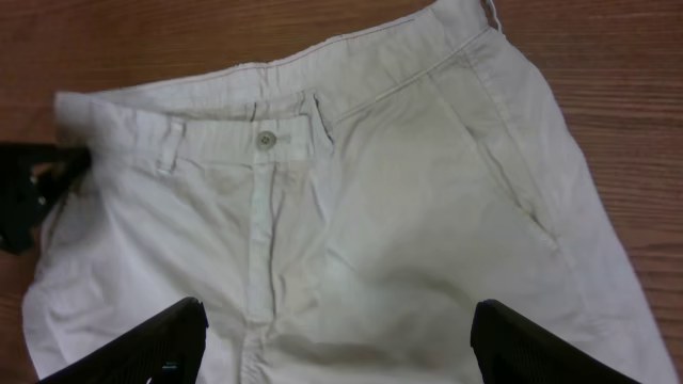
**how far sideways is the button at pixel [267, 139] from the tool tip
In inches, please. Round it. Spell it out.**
Left: three inches

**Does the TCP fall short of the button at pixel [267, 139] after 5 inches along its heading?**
Yes

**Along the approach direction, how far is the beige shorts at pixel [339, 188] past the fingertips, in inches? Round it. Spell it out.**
Eight inches

